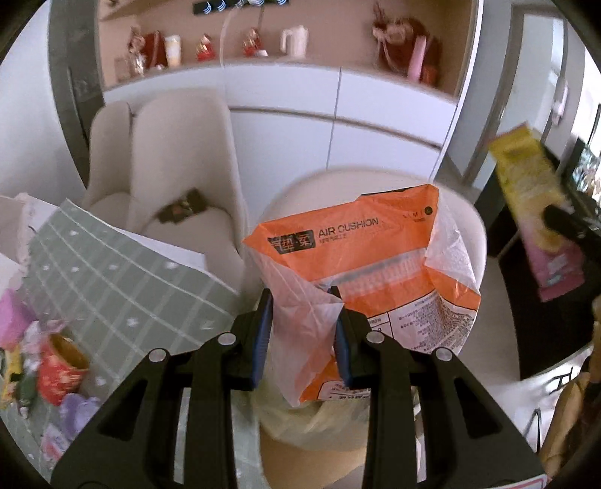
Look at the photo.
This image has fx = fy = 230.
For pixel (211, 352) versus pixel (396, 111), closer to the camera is pixel (211, 352).
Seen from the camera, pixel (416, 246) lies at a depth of 13.4 centimeters.
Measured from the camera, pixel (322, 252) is 12.3 centimeters away.
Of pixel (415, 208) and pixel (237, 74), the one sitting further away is pixel (237, 74).
